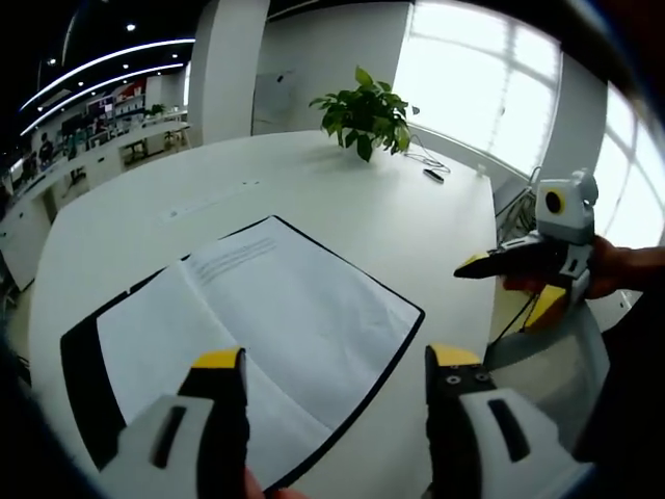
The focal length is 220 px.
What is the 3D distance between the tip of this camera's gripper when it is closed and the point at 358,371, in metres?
0.107

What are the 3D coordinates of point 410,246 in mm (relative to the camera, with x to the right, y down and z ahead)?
(147, -6, 406)

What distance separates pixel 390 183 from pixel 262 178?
392 millimetres

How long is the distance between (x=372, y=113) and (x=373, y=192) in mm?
352

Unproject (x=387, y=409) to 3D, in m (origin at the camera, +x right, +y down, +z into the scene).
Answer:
(0.053, 0.163, 0.177)

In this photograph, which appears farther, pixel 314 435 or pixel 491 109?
pixel 491 109

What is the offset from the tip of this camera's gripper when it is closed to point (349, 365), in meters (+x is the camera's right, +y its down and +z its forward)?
(0.012, 0.060, 0.087)

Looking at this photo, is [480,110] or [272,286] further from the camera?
[480,110]

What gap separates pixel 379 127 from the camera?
63.5cm

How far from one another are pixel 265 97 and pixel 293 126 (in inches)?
29.57

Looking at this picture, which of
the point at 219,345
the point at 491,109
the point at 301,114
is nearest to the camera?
the point at 219,345

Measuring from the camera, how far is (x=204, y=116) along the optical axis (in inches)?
74.36

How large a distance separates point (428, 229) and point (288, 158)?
53.4cm

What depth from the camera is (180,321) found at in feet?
0.666

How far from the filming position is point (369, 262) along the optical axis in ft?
1.154

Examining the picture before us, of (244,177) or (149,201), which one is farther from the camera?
(244,177)

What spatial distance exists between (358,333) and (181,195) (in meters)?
0.508

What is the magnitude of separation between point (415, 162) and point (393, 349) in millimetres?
1035

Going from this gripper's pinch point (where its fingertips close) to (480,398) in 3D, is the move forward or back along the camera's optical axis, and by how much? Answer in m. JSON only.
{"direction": "back", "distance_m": 0.067}

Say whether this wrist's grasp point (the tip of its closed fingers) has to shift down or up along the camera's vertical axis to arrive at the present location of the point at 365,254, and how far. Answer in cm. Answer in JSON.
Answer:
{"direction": "up", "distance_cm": 5.1}

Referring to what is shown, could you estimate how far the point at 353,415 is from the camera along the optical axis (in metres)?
0.170

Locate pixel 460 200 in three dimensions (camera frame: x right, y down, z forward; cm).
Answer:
(46.8, -18.5, 70.6)

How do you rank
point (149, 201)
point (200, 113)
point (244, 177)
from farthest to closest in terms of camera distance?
point (200, 113), point (244, 177), point (149, 201)

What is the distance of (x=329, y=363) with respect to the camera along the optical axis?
7.97 inches

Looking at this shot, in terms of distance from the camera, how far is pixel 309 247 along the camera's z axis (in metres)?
0.344

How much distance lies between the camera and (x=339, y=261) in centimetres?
32.6

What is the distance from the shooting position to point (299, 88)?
2.398 m
